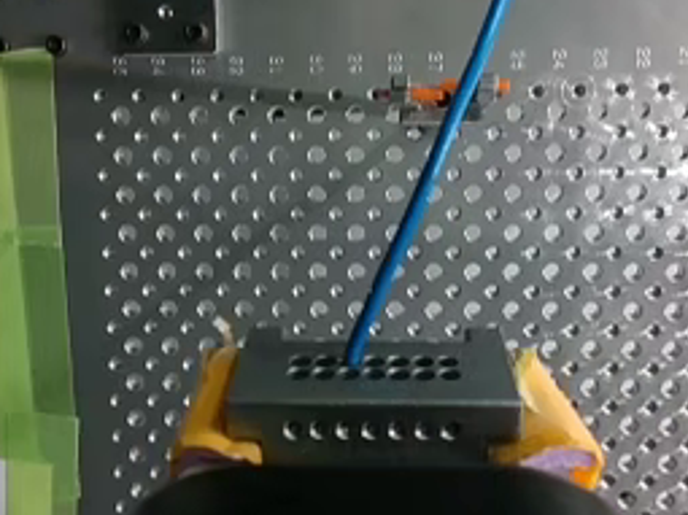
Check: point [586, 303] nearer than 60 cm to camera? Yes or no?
Yes.

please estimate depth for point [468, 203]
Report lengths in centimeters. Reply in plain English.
Point [468, 203] has a depth from the camera of 41.0 cm.

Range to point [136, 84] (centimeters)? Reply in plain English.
From the lens, point [136, 84] is about 41.7 cm away.

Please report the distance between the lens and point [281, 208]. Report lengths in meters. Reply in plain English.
Point [281, 208] has a depth from the camera of 0.419 m.

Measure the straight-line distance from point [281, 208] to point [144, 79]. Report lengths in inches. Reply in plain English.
From point [281, 208] to point [144, 79] it is 3.7 in.

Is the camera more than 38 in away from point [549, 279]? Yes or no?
No.

